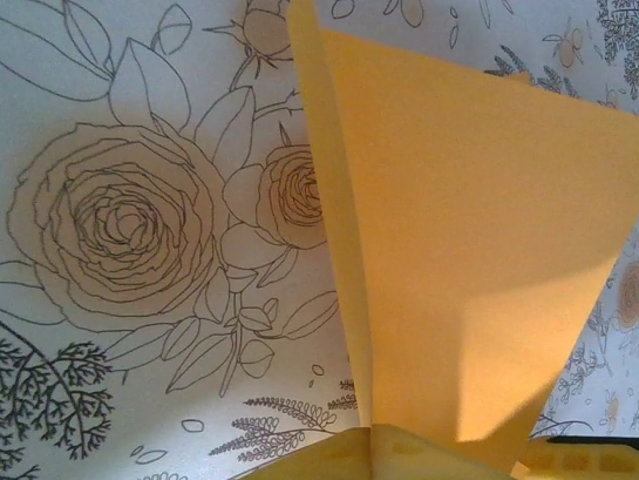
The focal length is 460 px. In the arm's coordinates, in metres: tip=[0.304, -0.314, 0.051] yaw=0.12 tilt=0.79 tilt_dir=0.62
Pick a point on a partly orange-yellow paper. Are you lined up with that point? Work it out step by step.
Partly orange-yellow paper: at (483, 196)
Where the gripper would land if it went straight down: (286, 405)
Offset right in the image ≈ 0.044 m
Offset up in the image ≈ 0.053 m
Image right, in the arm's axes = (cos(yaw), sin(yaw)) = (cos(0.12), sin(0.12)) = (0.993, 0.120)
Image up, in the arm's axes = (-sin(yaw), cos(yaw)) = (-0.120, 0.993)
Move = offset right · image right + offset up · image up = 0.044 · (0.993, 0.120) + 0.053 · (-0.120, 0.993) = (0.037, 0.058) m
Goal = tip + move = (0.304, -0.314) + (0.037, 0.058) = (0.341, -0.256) m
Distance to move = √(0.037² + 0.058²) = 0.069 m
Lined up (within 0.02 m)? 0.069 ≥ 0.02, so no
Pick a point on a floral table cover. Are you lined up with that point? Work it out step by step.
Floral table cover: at (165, 355)
Where the gripper would land if it went straight down: (286, 405)
Offset right in the image ≈ -0.030 m
Offset up in the image ≈ 0.019 m
Image right, in the arm's axes = (cos(yaw), sin(yaw)) = (cos(0.12), sin(0.12)) = (0.993, 0.120)
Image up, in the arm's axes = (-sin(yaw), cos(yaw)) = (-0.120, 0.993)
Move = offset right · image right + offset up · image up = -0.030 · (0.993, 0.120) + 0.019 · (-0.120, 0.993) = (-0.032, 0.015) m
Goal = tip + move = (0.304, -0.314) + (-0.032, 0.015) = (0.272, -0.299) m
Distance to move = √((-0.032)² + 0.015²) = 0.035 m
Lined up (within 0.02 m)? 0.035 ≥ 0.02, so no
